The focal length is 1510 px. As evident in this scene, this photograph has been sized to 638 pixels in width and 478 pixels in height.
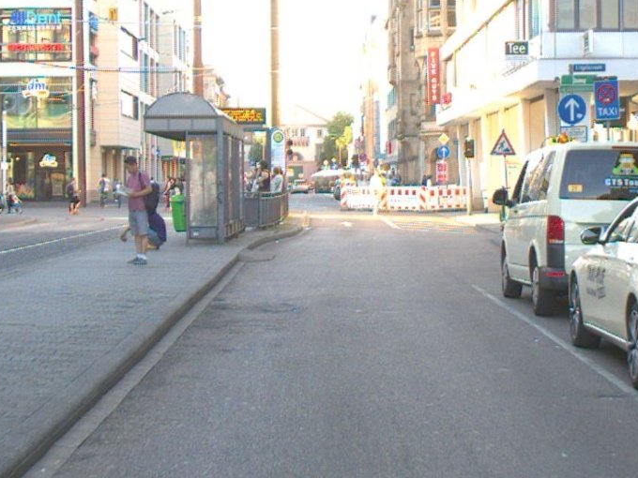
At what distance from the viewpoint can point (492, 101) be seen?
5772cm

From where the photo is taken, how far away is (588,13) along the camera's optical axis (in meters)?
44.5

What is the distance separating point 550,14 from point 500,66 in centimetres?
796

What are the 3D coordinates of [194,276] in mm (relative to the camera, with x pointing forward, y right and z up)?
(21843, -1777, -508)

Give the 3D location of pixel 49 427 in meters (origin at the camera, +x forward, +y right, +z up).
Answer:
(8.75, -1.54, -1.03)

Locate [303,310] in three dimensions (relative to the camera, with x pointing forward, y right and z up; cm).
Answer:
(1784, -18, -80)

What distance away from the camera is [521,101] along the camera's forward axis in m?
54.1

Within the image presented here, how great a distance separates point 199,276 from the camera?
21863mm

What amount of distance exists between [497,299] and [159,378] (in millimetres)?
8675

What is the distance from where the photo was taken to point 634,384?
11.5 meters

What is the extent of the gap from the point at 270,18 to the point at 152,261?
3952cm

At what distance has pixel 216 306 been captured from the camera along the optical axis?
18.5 m

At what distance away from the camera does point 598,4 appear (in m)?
44.4

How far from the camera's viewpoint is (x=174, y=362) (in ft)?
42.6

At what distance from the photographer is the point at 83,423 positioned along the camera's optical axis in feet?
31.8
